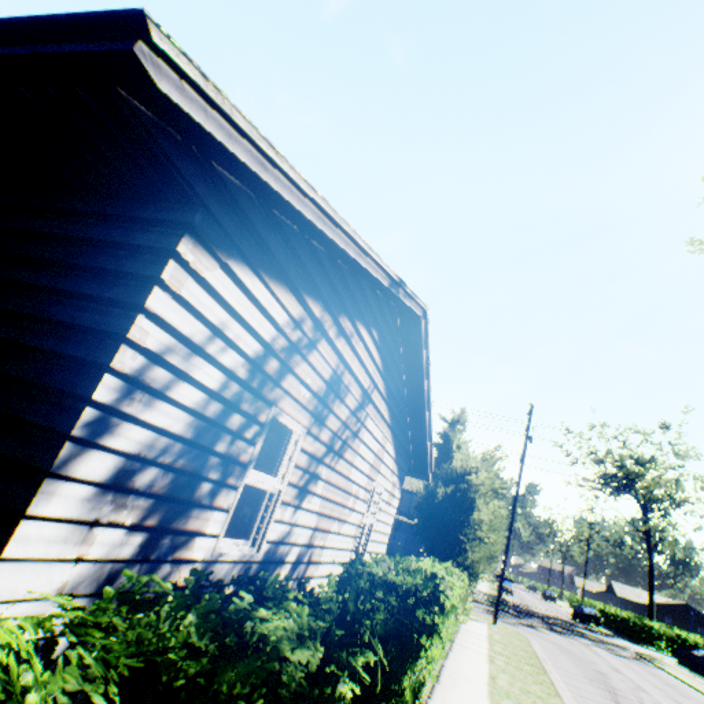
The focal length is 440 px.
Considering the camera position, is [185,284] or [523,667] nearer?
[185,284]

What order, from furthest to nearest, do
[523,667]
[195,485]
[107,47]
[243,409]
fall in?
[523,667] → [243,409] → [195,485] → [107,47]

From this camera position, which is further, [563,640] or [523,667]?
[563,640]

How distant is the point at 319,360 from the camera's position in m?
5.82

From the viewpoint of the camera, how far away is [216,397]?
13.3 feet

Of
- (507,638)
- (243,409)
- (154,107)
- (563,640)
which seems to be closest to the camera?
(154,107)

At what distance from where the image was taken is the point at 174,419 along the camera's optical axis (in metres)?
3.62

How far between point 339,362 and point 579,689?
1486 cm

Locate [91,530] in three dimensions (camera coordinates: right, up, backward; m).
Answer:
(-1.74, -1.19, -3.11)

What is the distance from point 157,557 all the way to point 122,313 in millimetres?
2024

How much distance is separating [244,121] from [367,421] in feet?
19.9

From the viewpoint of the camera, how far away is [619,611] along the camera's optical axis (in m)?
46.4

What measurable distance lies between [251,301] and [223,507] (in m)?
2.04

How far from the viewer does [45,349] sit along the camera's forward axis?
323 cm

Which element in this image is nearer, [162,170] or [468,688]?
[162,170]

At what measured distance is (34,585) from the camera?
2.82 metres

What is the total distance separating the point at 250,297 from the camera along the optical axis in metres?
4.22

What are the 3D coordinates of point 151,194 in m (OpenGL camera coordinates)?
(-1.56, 1.24, -3.57)

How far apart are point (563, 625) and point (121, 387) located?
44.0 metres

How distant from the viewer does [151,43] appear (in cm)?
218

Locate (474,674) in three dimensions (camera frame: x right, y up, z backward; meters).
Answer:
(3.17, -8.28, -11.15)

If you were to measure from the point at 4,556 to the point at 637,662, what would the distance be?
35312 millimetres

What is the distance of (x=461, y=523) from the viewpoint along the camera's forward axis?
15039 mm
